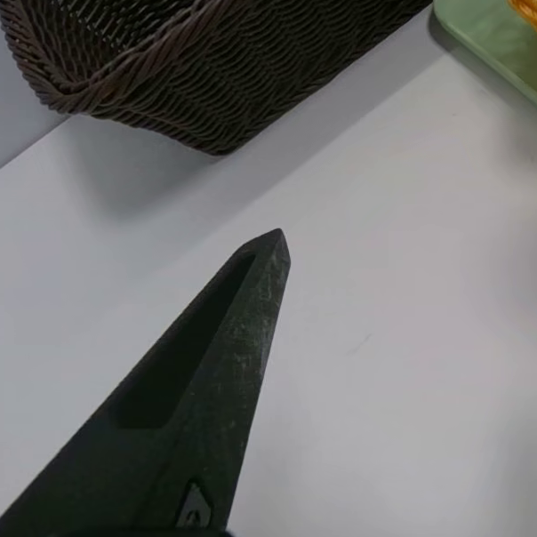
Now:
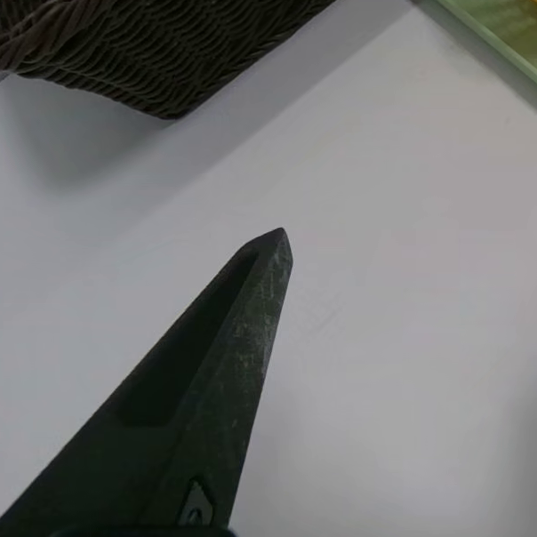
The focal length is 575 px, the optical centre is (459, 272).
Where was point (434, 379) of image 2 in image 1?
[462, 397]
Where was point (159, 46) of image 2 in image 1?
[215, 90]
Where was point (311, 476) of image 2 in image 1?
[346, 488]
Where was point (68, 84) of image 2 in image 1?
[133, 123]
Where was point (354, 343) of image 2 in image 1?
[387, 363]
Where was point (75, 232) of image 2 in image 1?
[129, 258]
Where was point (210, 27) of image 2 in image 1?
[260, 72]
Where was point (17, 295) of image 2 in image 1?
[74, 316]
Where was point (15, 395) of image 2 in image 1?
[70, 408]
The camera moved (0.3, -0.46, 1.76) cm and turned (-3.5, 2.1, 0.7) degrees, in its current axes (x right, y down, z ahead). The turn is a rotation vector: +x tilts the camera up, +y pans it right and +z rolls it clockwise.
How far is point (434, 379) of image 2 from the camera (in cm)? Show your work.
Same point in image 1: (462, 397)
Lens distortion: small
Corrected for the turn = (462, 397) rotated by (3.5, -2.1, -0.7) degrees = (442, 361)
Shift in y = 361 - 379 = -18 px
Pixels from centre = 361 - 272 = 89 px
Depth = (focal length * move down - pixels from centre * move ahead) / shift = (575 * (-0.46) - 89 * 1.76) / (-18) = (-264.5 - 156.64) / (-18) = -421.14 / (-18) = 23.4 cm
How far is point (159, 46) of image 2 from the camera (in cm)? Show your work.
Same point in image 1: (215, 90)
Lens distortion: small
Corrected for the turn = (215, 90) rotated by (3.5, -2.1, -0.7) degrees = (182, 50)
Shift in x = 182 - 159 = 23 px
Pixels from centre = 182 - 459 = -277 px
Depth = (focal length * move right - pixels from centre * move ahead) / shift = (575 * 0.3 - (-277) * 1.76) / 23 = (172.5 - (-487.52)) / 23 = 660.02 / 23 = 28.7 cm
